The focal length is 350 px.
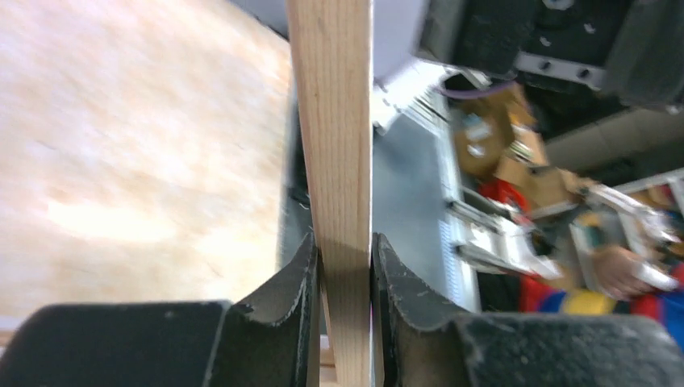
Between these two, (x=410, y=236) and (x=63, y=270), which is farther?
(x=410, y=236)

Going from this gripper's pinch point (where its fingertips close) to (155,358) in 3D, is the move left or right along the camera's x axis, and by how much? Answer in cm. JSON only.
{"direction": "left", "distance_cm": 1.7}

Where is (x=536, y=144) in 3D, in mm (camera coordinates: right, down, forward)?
(1314, -340, 2408)

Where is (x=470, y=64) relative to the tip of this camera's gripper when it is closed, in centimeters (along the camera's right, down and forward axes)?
(7.2, -9.5, 5.5)

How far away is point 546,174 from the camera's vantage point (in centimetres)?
265.7

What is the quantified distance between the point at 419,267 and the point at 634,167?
10.507ft

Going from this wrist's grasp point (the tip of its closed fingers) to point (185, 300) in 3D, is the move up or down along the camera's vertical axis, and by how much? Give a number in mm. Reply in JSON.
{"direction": "down", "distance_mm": 109}

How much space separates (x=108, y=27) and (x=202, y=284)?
0.360m

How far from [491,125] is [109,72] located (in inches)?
85.31

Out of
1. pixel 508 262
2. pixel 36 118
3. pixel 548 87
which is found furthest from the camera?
pixel 508 262

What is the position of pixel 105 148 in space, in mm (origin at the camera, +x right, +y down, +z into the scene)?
(-287, -53, 408)

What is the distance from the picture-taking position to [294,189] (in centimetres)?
59.1

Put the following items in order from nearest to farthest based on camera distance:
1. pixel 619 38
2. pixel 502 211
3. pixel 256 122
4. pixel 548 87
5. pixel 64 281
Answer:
pixel 619 38, pixel 548 87, pixel 64 281, pixel 256 122, pixel 502 211

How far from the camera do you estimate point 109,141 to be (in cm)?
41.3

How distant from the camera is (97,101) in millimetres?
418

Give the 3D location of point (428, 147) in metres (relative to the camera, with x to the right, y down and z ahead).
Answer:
(0.231, -0.132, 0.994)

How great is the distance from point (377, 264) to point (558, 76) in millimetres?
166

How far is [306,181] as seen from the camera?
614mm

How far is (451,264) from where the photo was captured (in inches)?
33.89

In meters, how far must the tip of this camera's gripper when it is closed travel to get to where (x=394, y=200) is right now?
0.647

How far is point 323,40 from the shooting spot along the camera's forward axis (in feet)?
0.249

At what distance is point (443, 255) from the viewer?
0.852 meters

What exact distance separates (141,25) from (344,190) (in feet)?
1.784

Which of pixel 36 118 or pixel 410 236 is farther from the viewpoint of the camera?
pixel 410 236

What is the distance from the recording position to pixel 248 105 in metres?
0.582

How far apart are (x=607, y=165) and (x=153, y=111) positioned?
3.750 meters

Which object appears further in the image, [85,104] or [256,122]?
[256,122]
